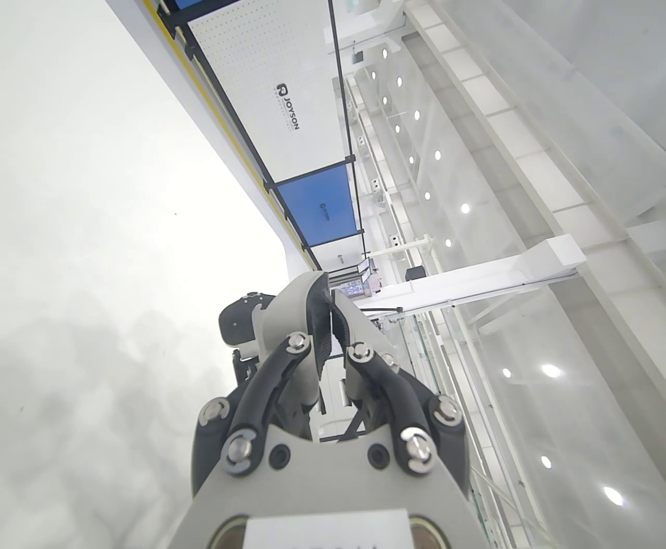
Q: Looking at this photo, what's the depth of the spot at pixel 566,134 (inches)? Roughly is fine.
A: It's roughly 108in from the lens.
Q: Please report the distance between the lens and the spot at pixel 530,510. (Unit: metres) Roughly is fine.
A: Around 3.80m.
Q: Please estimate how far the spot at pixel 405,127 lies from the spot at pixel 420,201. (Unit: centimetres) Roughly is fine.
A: Best guess: 186cm.
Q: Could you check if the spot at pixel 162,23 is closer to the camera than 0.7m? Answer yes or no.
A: no
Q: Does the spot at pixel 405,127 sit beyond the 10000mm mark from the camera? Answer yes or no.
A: no
